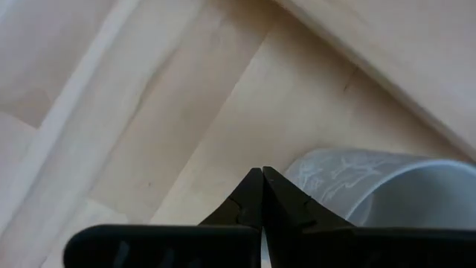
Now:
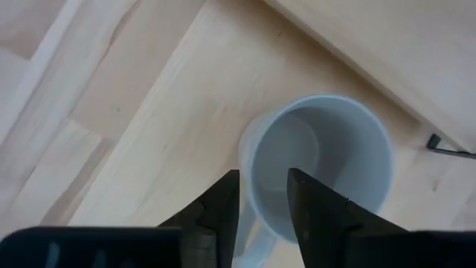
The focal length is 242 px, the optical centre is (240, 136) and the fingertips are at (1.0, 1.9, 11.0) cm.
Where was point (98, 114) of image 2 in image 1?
[124, 190]
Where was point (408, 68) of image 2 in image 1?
out of view
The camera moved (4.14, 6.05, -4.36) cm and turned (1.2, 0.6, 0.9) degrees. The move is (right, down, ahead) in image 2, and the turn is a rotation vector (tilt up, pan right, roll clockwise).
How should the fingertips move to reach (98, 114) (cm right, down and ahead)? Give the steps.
In image 1: (124, 190)
Lens distortion: small
With the camera's turn undone = (124, 190) rotated by (-1.2, -0.6, -0.9) degrees = (121, 197)
Shift in y = 197 − 114 = 83 px
Pixels from centre = 197 − 136 = 61 px
Depth = (focal length × move down − pixels from centre × move ahead) ÷ shift = (242 × 6.05 − 61 × (-4.36)) ÷ 83 = (1464.1 − (-265.96)) ÷ 83 = 1730.06 ÷ 83 = 20.8 cm
Right of the camera = (x − centre x) × depth ÷ focal length = (98 − 240) × 20.8 ÷ 242 = -12.2 cm
Down from the camera = (y − centre y) × depth ÷ focal length = (114 − 136) × 20.8 ÷ 242 = -1.9 cm
Offset = (right, down, depth) − fingertips = (-12.2, -1.9, 20.8) − (1.0, 1.9, 11.0) = (-13.2, -3.8, 9.8) cm
Would closing now pinch that exact spot? no
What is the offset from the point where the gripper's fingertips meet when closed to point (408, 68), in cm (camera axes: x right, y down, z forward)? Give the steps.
In image 1: out of view, so can't triangulate
Estimated depth ≈ 21.5 cm
Right of the camera ≈ 15.2 cm
Down from the camera ≈ -6.1 cm
Offset = (right, down, depth) − fingertips = (15.2, -6.1, 21.5) − (1.0, 1.9, 11.0) = (14.2, -8.0, 10.5) cm
Would closing now pinch that exact spot? no
